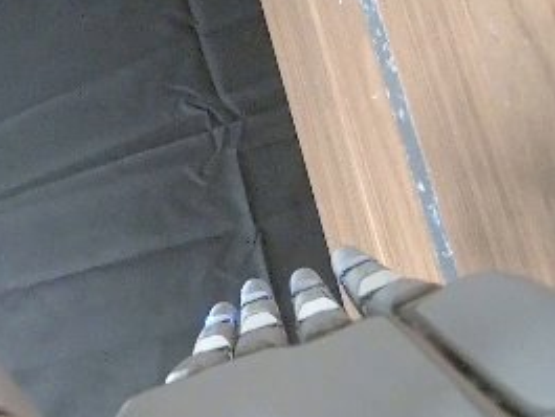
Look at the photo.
how far away is the surface at [151, 38] from the surface at [319, 206]
Answer in a sentence.
The vector from the surface at [319, 206] to the surface at [151, 38] has a length of 27.7 centimetres.
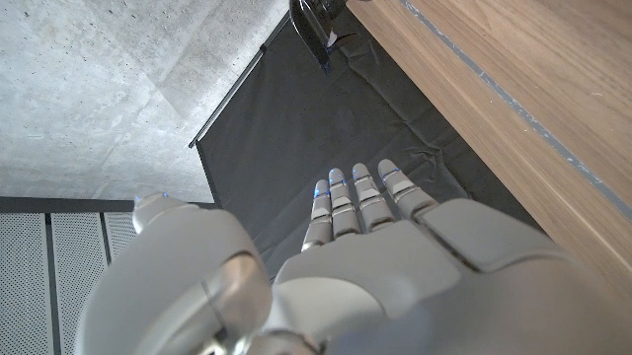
how far away is the surface at [125, 140] from the surface at [506, 82]
Answer in a sentence.
The vector from the surface at [506, 82] to the surface at [125, 140] has a length of 135.0 centimetres.
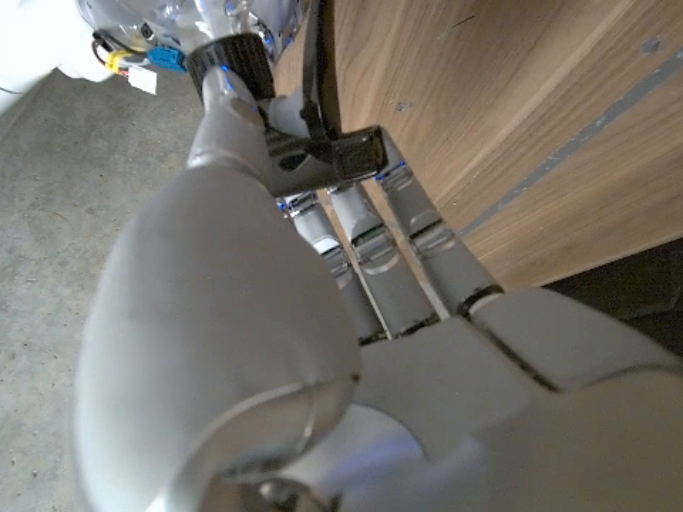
how far away is the surface at [110, 179] from the surface at [446, 380]
Answer in a sentence.
The vector from the surface at [446, 380] to the surface at [110, 179] has a length of 104.6 centimetres.
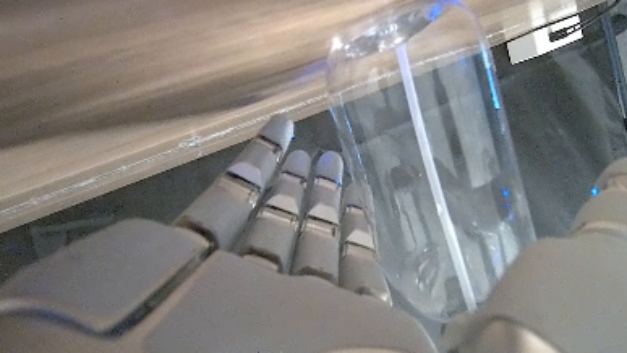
how far away is the surface at [46, 140] from the surface at [251, 85]
Answer in a sentence.
The vector from the surface at [251, 85] to the surface at [46, 140] has a length of 7.6 centimetres.
